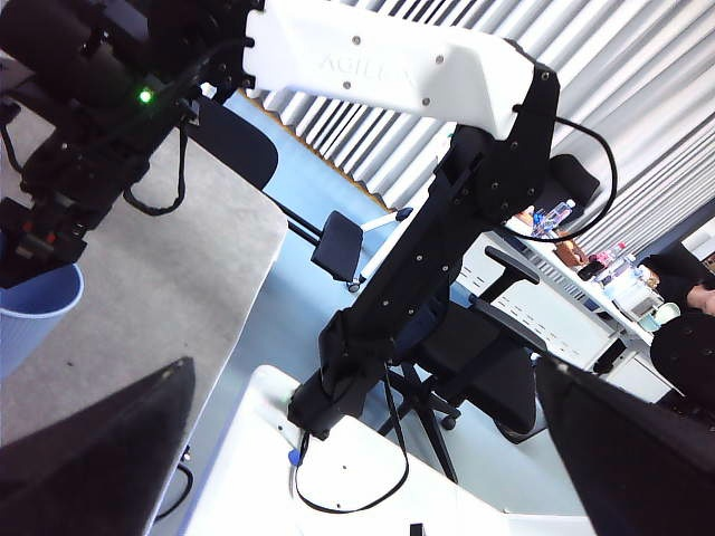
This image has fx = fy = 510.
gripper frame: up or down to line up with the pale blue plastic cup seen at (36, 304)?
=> You'd move down.
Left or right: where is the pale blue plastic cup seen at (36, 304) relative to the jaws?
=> Easy: left.
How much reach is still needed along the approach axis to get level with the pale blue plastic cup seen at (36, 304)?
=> The pale blue plastic cup seen at (36, 304): 25.7cm.
